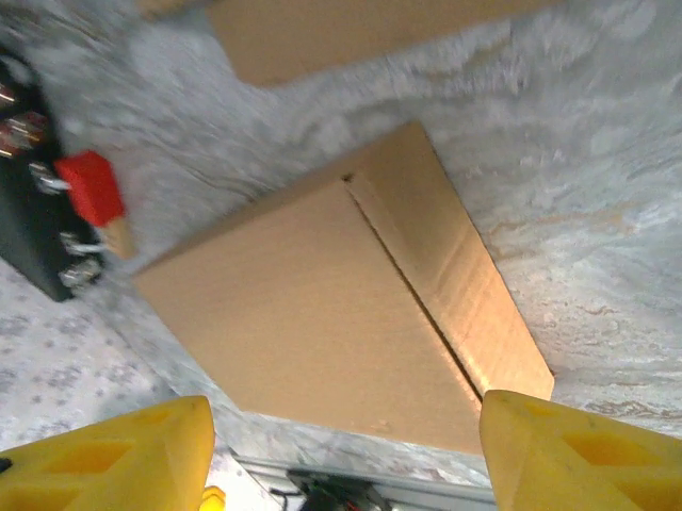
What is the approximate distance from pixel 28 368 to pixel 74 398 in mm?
84

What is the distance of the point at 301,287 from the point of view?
0.668 ft

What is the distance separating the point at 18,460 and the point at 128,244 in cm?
40.6

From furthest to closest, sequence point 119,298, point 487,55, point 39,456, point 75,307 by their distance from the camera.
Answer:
1. point 75,307
2. point 119,298
3. point 487,55
4. point 39,456

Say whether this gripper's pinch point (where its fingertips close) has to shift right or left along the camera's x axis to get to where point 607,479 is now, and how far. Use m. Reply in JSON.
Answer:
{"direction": "right", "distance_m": 0.036}

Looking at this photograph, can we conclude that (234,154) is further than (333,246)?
Yes

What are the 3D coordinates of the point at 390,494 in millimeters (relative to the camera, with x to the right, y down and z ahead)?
(54, 269, 465)

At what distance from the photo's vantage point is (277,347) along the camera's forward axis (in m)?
0.259

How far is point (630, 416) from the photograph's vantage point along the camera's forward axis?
213 millimetres

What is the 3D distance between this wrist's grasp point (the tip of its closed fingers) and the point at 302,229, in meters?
0.098

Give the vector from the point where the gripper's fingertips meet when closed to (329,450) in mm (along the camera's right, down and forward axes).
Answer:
(-16, 193, 391)

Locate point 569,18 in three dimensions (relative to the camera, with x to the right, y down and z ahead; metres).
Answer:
(0.073, -0.076, 0.131)

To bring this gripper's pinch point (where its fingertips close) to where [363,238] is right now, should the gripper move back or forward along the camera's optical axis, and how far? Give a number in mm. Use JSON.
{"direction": "forward", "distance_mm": 69}

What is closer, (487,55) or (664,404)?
(487,55)

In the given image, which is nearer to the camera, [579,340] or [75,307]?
[579,340]

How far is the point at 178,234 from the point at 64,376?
50.0 cm

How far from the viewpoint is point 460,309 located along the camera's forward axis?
0.573ft

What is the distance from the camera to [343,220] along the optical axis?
0.530ft

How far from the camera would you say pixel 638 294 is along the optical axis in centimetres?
17.3

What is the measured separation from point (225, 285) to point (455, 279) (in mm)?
135

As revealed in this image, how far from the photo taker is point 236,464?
2.601 ft

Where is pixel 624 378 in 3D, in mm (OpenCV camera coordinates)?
(138, 60, 201)

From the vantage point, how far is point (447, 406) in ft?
0.637

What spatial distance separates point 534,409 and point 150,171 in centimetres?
32.8

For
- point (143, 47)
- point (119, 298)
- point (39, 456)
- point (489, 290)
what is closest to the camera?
point (39, 456)

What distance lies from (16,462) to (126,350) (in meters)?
0.777

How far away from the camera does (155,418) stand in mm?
79
